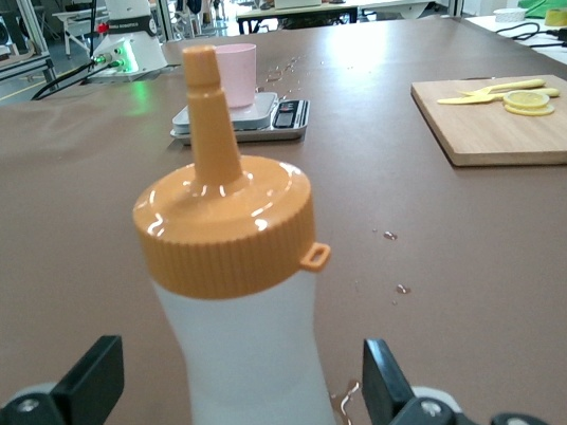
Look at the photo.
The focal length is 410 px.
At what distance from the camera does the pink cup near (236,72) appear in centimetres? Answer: 58.1 cm
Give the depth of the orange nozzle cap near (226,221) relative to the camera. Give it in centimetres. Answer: 10.3 cm
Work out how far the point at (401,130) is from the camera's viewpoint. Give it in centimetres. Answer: 58.2 cm
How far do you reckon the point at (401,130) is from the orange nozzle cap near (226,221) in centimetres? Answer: 52.7 cm
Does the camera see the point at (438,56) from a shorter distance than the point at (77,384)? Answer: nope
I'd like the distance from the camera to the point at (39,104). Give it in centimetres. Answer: 92.4 cm
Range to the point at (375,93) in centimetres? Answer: 75.6 cm
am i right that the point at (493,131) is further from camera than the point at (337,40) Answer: nope
